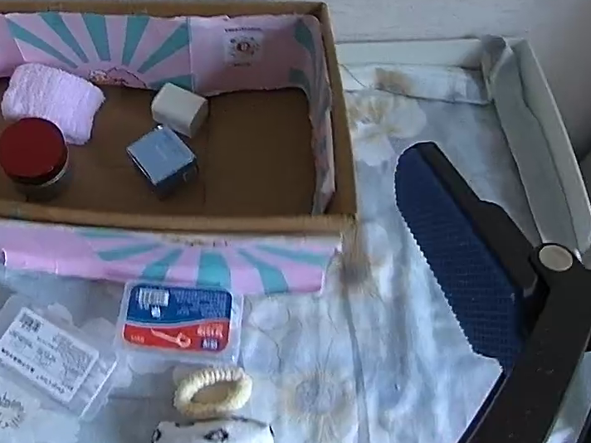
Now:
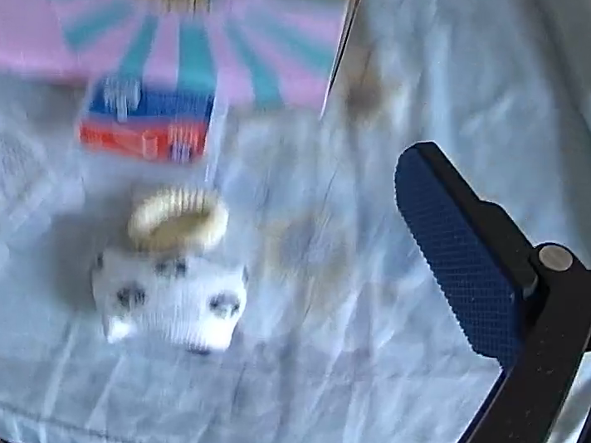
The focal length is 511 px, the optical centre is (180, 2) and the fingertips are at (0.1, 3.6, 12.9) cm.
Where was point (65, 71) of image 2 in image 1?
[97, 271]
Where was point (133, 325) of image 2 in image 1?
out of view
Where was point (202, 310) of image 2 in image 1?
out of view
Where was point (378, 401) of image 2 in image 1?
out of view
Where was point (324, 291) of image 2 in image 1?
[332, 426]
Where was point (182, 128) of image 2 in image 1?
[209, 325]
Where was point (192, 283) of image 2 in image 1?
out of view
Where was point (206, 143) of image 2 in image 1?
[229, 333]
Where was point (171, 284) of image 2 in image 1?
out of view
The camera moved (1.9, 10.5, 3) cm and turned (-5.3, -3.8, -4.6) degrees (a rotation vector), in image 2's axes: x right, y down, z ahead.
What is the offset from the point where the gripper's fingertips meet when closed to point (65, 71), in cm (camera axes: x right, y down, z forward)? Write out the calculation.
Same point in image 1: (97, 271)
Lens distortion: too large to triangulate
Depth by eye ≈ 28.7 cm
Right of the camera ≈ -6.7 cm
Down from the camera ≈ 4.0 cm
Offset = (right, down, depth) − fingertips = (-6.7, 4.0, 28.7) − (0.1, 3.6, 12.9) = (-6.8, 0.4, 15.8) cm
Between the fingers? no
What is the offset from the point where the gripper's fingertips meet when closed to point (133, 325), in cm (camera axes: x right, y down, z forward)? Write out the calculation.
Same point in image 1: out of view, so can't triangulate
Depth by eye ≈ 17.6 cm
Right of the camera ≈ -1.9 cm
Down from the camera ≈ 13.1 cm
Offset = (right, down, depth) − fingertips = (-1.9, 13.1, 17.6) − (0.1, 3.6, 12.9) = (-2.0, 9.5, 4.7) cm
Between the fingers? no
